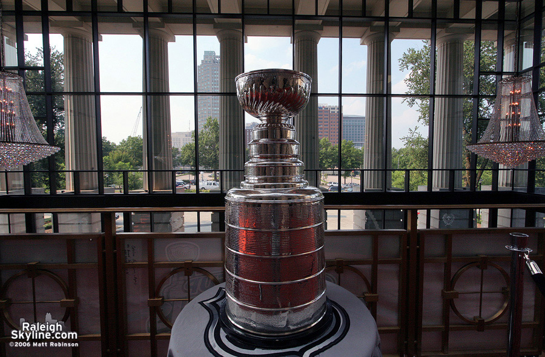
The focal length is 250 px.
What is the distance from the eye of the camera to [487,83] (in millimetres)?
7723

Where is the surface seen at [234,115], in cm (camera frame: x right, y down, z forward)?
(-119, -194, 769)

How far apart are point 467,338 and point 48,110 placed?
1005cm

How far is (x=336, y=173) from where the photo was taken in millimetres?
7824

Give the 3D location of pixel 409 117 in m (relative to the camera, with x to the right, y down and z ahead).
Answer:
(4.33, -1.93, 7.86)

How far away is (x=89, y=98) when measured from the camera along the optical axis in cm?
729

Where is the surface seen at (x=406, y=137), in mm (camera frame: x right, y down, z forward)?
(4252, -1305, 7895)

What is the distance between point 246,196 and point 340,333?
673 millimetres

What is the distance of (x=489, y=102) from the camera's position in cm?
773

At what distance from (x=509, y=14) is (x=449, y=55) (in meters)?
2.10

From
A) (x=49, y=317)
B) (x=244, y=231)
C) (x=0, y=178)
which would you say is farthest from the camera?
(x=0, y=178)

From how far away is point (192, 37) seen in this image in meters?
7.44

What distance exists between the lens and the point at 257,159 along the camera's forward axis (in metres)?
1.12

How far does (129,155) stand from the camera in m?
7.47

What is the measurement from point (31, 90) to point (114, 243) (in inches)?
338

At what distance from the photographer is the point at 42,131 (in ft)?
24.0

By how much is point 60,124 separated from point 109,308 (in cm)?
800

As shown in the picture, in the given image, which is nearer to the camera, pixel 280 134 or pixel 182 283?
pixel 280 134

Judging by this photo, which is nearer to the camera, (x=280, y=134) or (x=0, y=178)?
(x=280, y=134)

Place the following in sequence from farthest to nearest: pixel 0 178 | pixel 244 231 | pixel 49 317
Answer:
pixel 0 178 > pixel 49 317 > pixel 244 231

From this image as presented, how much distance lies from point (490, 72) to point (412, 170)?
3.84m

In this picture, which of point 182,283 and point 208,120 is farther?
point 208,120

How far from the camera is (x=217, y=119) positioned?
766 centimetres
